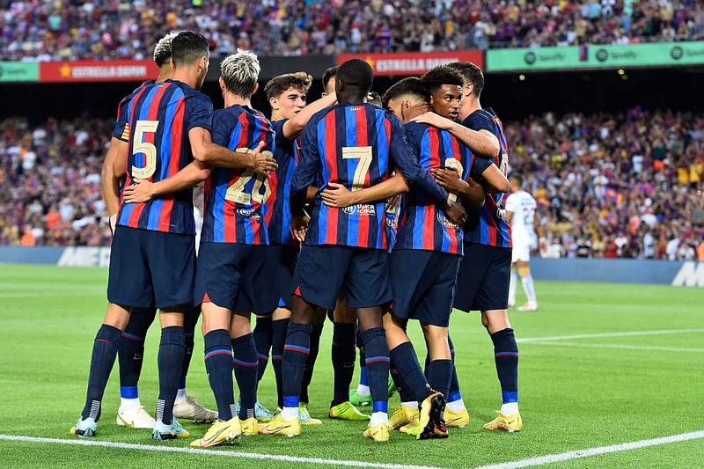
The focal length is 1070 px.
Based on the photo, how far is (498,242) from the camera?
23.1 ft

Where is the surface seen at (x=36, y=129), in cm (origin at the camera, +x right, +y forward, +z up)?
(-1240, 4219, 412)

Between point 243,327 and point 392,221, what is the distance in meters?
1.14

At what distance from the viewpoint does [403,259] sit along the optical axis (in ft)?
21.7

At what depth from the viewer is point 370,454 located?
229 inches

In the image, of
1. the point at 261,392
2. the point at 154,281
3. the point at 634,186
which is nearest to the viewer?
the point at 154,281

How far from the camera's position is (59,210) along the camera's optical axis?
3731cm

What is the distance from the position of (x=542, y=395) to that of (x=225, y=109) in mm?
3694

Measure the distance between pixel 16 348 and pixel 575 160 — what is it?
2457 cm

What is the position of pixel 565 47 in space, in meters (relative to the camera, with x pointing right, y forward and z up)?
(6.35, 31.94, 5.58)

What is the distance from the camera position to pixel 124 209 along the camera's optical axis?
6422 millimetres

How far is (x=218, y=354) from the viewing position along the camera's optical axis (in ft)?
20.4

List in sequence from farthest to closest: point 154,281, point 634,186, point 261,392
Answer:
point 634,186, point 261,392, point 154,281

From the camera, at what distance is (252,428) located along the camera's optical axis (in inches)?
256

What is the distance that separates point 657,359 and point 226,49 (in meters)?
28.2

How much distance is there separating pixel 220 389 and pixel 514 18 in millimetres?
29255

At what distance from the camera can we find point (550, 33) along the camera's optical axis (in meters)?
33.0

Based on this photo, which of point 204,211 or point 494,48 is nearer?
point 204,211

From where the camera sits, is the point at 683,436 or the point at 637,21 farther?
the point at 637,21

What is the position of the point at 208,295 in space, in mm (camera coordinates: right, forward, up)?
(-842, 6281, -355)

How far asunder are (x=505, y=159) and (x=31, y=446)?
3517 mm

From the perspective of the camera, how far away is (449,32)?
113 ft

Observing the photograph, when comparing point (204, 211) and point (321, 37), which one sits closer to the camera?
point (204, 211)
